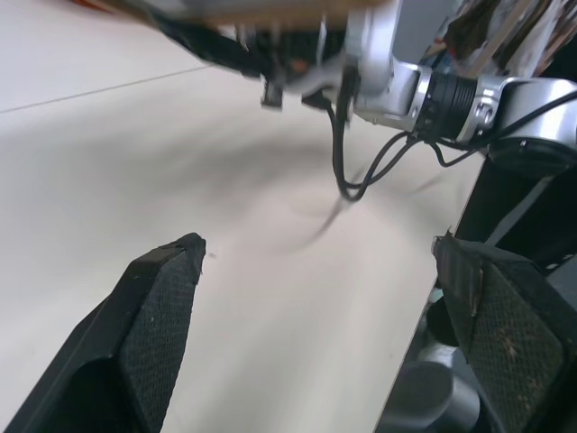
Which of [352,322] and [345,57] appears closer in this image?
[345,57]

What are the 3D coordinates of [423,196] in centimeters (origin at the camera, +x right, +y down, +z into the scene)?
(16.2, -2.7, 42.7)

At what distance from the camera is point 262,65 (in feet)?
0.690

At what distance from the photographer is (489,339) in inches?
2.86

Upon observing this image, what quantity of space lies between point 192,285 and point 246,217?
20.8cm

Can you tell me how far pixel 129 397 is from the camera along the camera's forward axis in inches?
2.38

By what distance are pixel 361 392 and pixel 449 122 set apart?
23.2 cm

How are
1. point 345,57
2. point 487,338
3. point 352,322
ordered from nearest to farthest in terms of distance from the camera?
point 487,338 < point 345,57 < point 352,322

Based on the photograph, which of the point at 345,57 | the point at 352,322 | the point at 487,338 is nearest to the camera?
the point at 487,338

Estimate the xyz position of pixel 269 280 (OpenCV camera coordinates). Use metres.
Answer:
(-0.014, 0.047, 0.270)

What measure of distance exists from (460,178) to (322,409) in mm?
410

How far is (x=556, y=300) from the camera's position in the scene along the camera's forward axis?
0.063 m

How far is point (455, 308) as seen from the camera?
8.9 centimetres

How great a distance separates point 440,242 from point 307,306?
0.577 ft

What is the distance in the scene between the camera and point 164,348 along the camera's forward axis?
0.074 m

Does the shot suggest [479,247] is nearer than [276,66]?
Yes

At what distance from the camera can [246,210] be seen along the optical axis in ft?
1.012

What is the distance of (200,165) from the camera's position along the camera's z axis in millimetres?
324

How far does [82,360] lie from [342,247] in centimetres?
27.8

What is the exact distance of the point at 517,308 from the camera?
6.5cm

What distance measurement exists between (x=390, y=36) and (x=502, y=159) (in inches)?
7.57

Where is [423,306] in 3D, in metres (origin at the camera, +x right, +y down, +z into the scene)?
(0.119, 0.077, 0.312)

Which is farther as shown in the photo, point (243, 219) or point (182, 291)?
point (243, 219)
